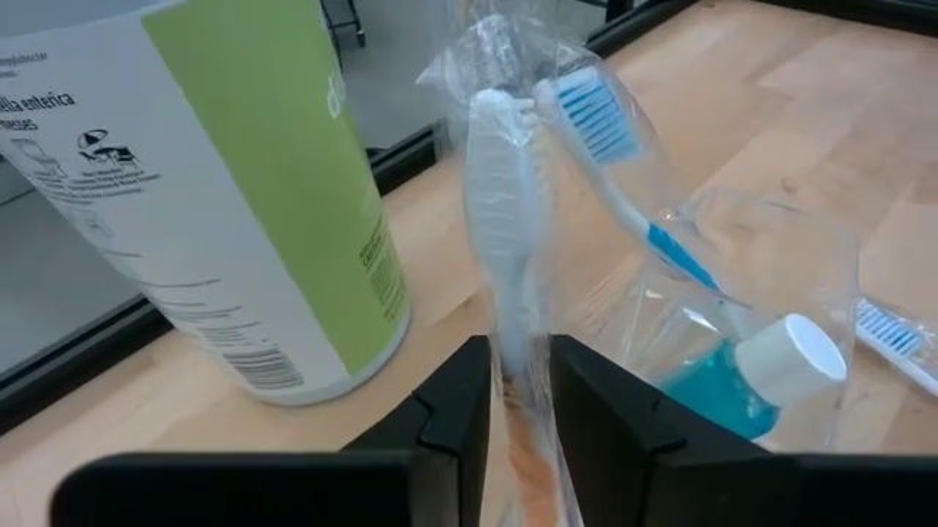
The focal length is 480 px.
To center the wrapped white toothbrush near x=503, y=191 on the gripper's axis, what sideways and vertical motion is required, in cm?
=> Left 0.3 centimetres / up 3.6 centimetres.
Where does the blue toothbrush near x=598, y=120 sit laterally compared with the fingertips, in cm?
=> Right 2.1 centimetres.
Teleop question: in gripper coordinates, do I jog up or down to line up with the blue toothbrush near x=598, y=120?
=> Up.
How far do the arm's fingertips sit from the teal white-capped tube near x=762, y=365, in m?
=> 0.085 metres.
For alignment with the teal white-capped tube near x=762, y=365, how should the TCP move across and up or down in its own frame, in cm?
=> Right 7.8 centimetres / down 2.1 centimetres.
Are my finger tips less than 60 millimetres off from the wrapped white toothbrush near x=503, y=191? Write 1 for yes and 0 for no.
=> 1
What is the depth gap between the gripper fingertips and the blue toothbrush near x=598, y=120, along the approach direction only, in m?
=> 0.026 metres.
